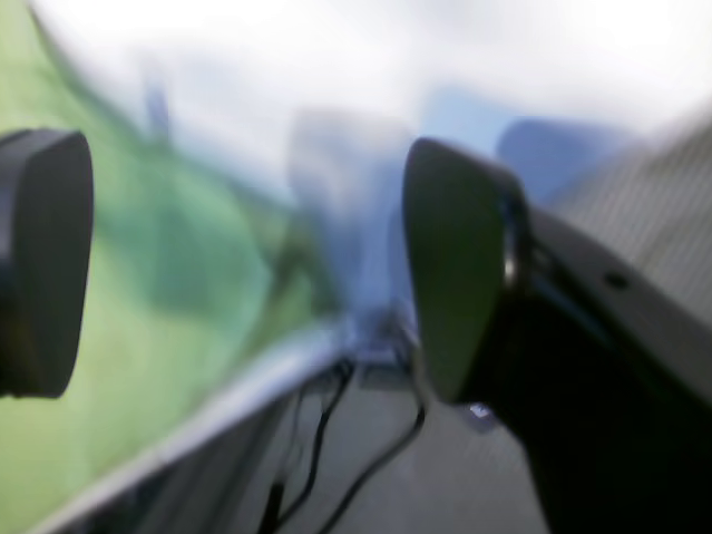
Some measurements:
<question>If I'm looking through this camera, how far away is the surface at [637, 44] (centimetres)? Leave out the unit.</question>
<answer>14.7</answer>
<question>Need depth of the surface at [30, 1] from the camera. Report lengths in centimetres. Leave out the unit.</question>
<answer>16.9</answer>
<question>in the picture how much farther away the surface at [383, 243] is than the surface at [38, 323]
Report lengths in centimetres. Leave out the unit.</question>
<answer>10.0</answer>
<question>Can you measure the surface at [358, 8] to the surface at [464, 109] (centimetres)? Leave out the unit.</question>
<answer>3.7</answer>
